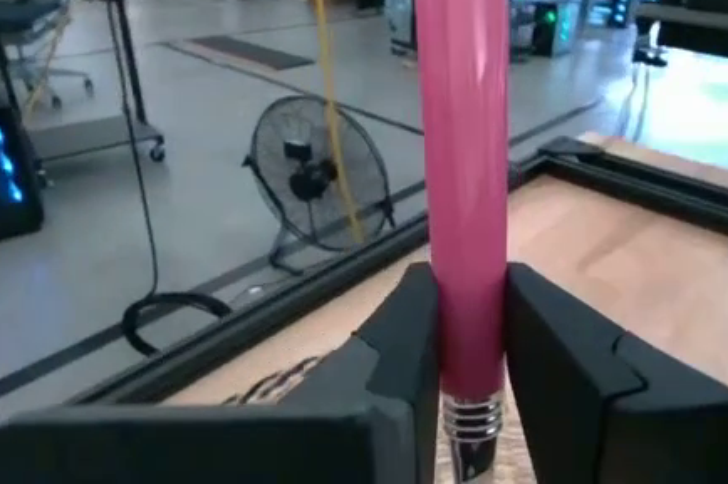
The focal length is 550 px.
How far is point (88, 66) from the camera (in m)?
3.880
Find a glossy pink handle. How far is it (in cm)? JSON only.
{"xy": [475, 141], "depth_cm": 8.8}
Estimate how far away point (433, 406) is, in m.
0.078
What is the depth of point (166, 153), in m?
2.715
